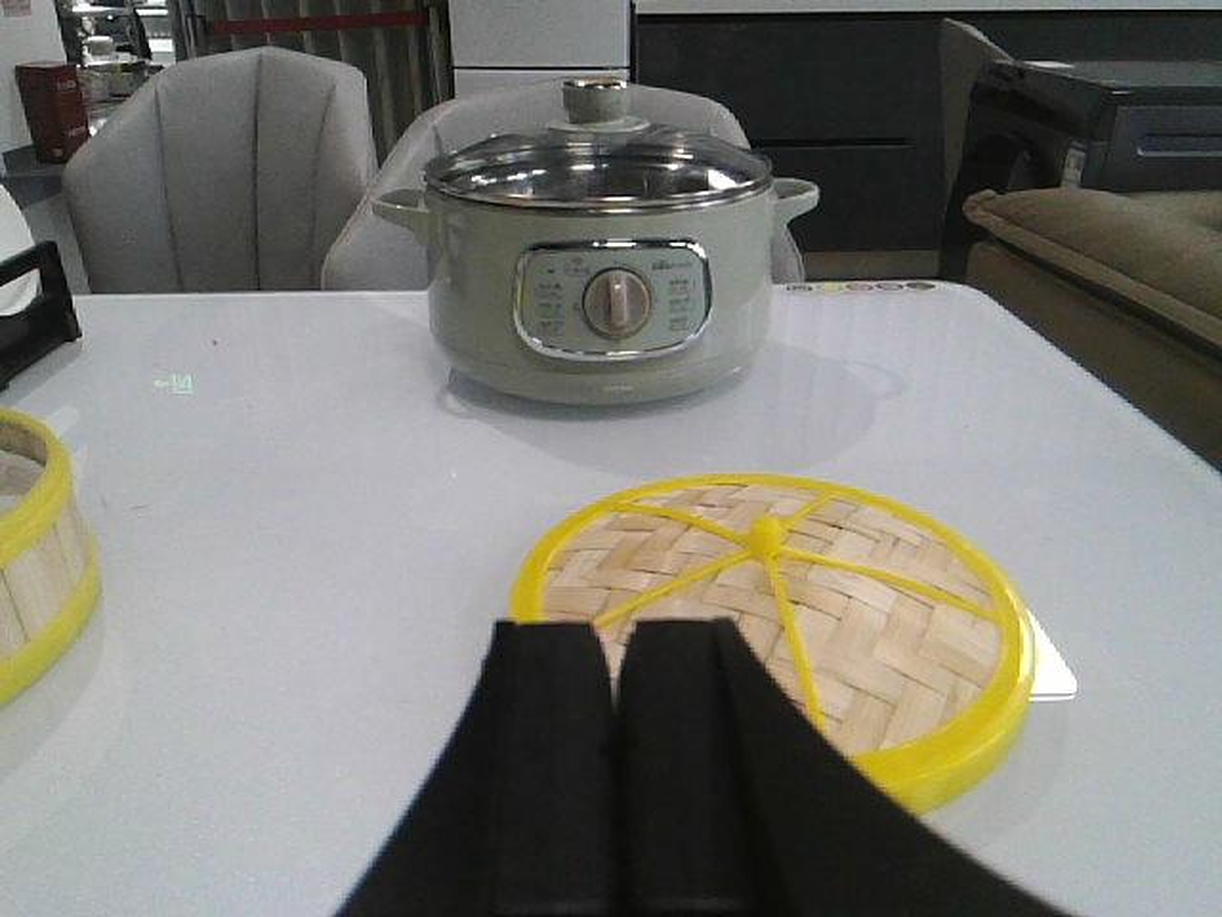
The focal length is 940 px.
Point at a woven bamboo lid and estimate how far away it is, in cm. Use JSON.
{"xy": [892, 631], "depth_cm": 36.7}
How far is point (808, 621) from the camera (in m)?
0.365
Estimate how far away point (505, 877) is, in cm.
7.6
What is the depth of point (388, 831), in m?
0.318
